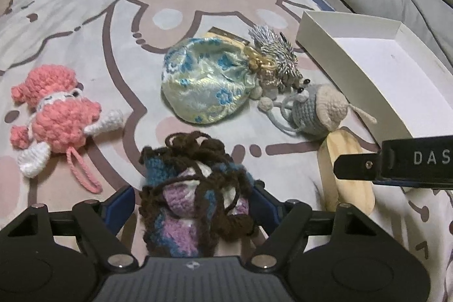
If a robot sorting these two by position mixed up its rule and ordered them left-to-right instead of right-to-left, which comes first, the grey-beige knitted toy or the pink crochet doll? -> the pink crochet doll
If I put my fingers on the left side of the pink crochet doll, from the camera's view, are they between the pink crochet doll and the grey-beige knitted toy? -> no
